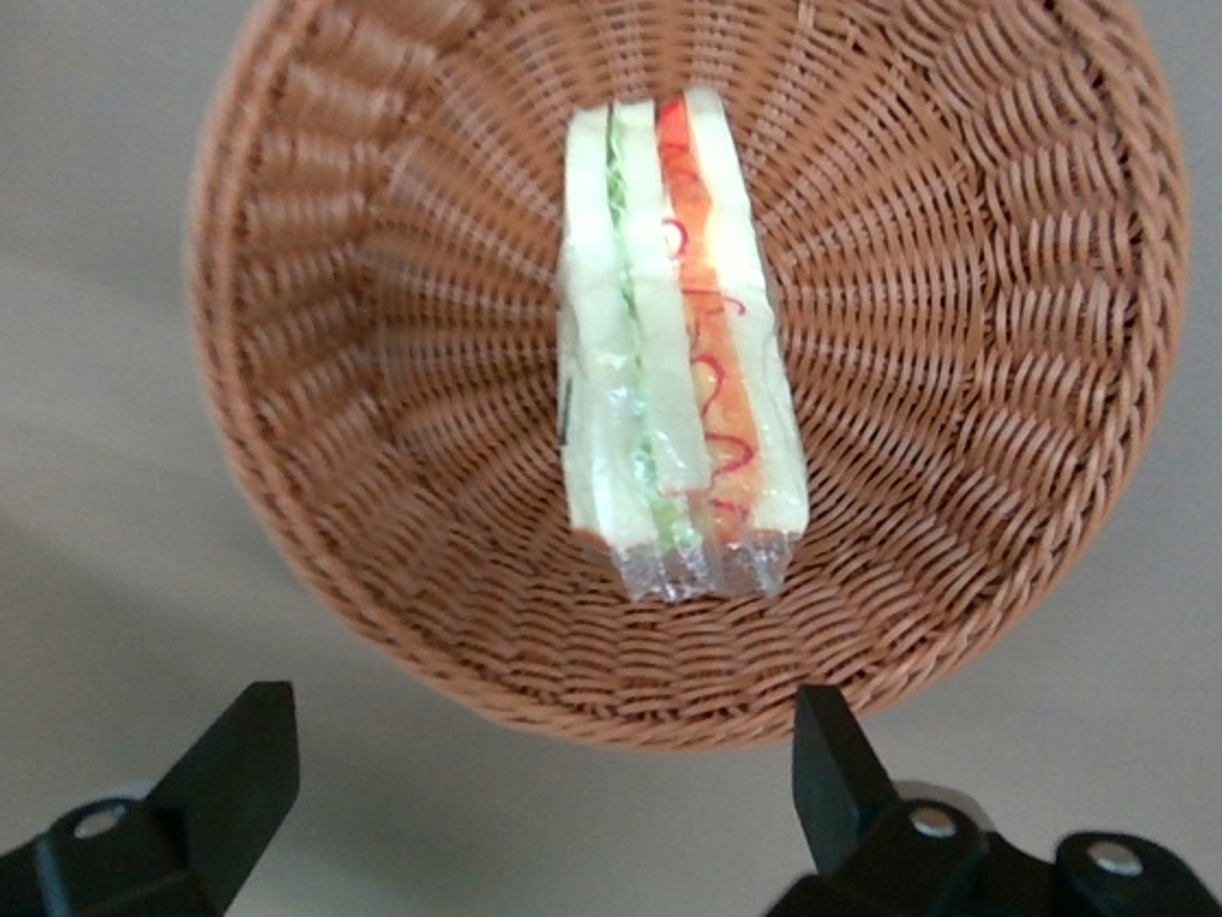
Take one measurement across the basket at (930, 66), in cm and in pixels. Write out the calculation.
Actual span ≈ 29.0 cm
Opposite edges: (195, 319), (1181, 319)
Apparent span = 1181 − 195 = 986 px
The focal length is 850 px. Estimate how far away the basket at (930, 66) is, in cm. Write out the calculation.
Depth = focal length × actual span ÷ apparent span = 850 × 29.0 ÷ 986 = 25.0 cm
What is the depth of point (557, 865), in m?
0.374
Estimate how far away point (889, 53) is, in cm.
26.6
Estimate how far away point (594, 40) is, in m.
0.271
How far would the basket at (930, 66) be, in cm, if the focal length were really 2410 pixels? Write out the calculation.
Depth = focal length × actual span ÷ apparent span = 2410 × 29.0 ÷ 986 = 70.9 cm
